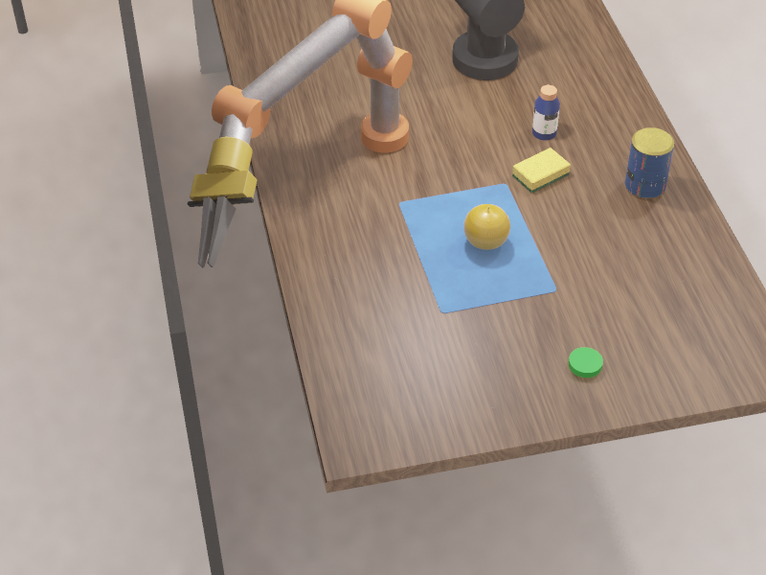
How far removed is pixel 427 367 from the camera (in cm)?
223.2

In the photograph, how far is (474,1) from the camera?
2.634 m

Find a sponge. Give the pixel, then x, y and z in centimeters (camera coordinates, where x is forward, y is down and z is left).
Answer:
(541,170), at (251.8, -21.2, -28.7)

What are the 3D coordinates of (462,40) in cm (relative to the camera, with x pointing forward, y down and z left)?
(277.3, -49.1, -15.9)

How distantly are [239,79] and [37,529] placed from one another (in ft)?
3.231

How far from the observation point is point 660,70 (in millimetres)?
3804

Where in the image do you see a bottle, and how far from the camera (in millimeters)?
(546, 114), 2571 millimeters

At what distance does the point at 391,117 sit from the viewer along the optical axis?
8.376ft

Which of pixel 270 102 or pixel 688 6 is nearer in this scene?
pixel 270 102

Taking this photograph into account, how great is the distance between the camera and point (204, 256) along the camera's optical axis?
89.14 inches

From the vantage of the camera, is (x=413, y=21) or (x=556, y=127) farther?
(x=413, y=21)

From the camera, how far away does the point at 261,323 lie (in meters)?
3.167

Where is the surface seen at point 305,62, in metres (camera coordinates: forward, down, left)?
(2.337, -0.377, 0.129)

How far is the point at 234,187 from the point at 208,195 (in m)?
0.048

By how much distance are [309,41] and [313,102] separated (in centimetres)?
36.5

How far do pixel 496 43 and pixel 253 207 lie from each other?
0.943 m

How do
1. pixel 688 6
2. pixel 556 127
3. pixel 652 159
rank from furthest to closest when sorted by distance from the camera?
1. pixel 688 6
2. pixel 556 127
3. pixel 652 159

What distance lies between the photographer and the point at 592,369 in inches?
87.09

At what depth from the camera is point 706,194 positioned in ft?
8.242
